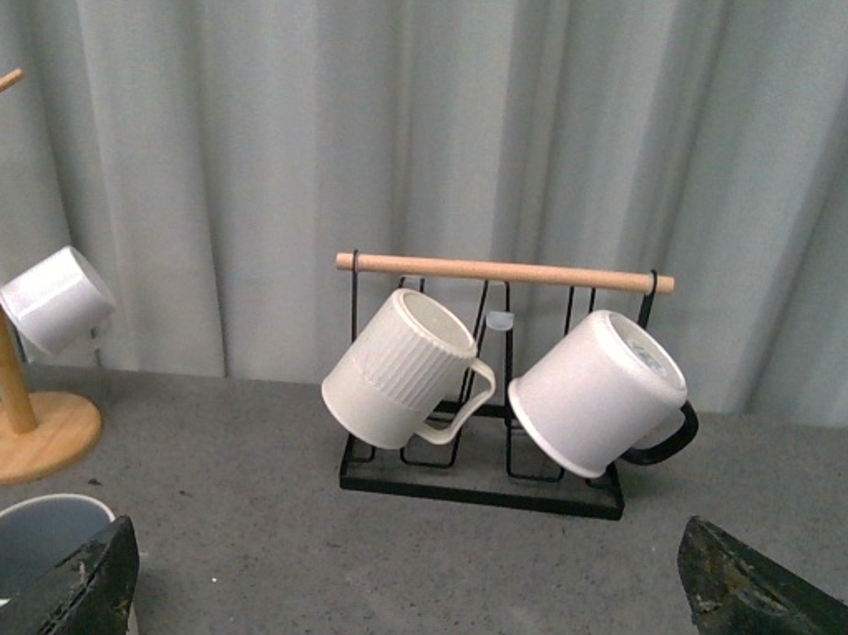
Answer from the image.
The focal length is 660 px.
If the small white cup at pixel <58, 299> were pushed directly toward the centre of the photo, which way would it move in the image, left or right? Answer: right
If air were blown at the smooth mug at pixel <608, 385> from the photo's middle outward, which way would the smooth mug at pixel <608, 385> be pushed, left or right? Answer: right
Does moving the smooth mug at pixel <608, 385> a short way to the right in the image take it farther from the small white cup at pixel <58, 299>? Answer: yes
